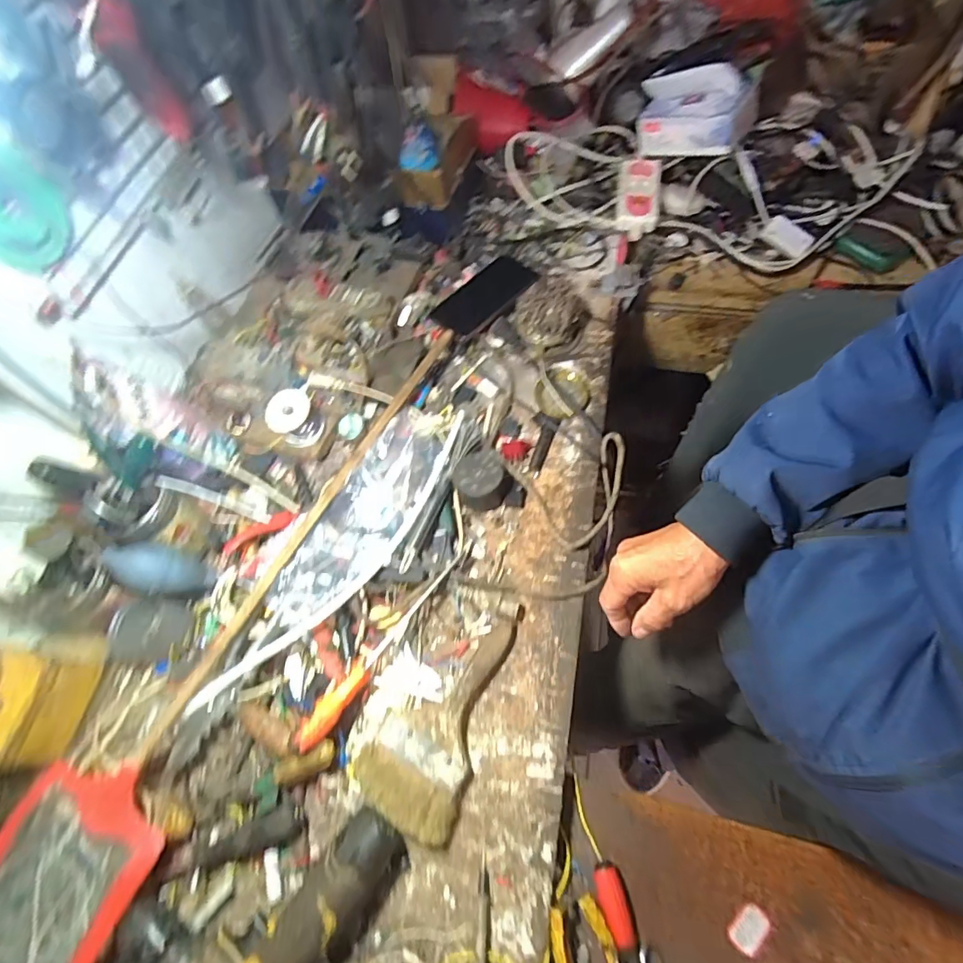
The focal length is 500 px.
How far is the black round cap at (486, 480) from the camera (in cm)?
60.0
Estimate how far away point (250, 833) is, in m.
0.447
